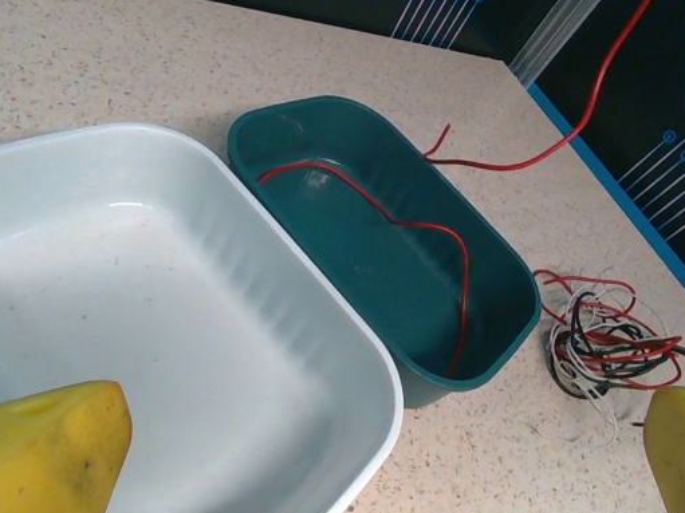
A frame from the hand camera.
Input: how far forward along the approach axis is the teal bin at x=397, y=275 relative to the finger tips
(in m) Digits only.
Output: 0.293
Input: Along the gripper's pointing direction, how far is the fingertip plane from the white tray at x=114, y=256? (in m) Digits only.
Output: 0.207
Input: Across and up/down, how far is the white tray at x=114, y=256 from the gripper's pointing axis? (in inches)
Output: left: 6.6; down: 3.7
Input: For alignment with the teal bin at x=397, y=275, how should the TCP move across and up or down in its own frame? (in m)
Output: right: 0.009; down: 0.160
